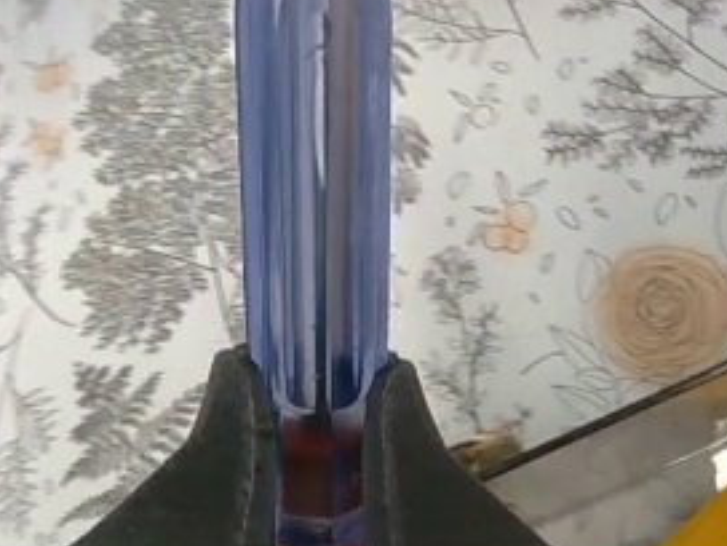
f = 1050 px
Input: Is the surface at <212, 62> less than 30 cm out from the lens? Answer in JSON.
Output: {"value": false}
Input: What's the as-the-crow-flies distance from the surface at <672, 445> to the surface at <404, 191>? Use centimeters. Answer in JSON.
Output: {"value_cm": 11.2}
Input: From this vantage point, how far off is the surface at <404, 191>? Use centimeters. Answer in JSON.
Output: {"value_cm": 33.1}
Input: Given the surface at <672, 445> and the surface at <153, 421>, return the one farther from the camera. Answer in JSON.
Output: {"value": "surface at <153, 421>"}
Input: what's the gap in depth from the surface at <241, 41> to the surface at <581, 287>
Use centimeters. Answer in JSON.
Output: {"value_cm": 17.8}
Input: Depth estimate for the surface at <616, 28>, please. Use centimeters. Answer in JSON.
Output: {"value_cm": 32.5}
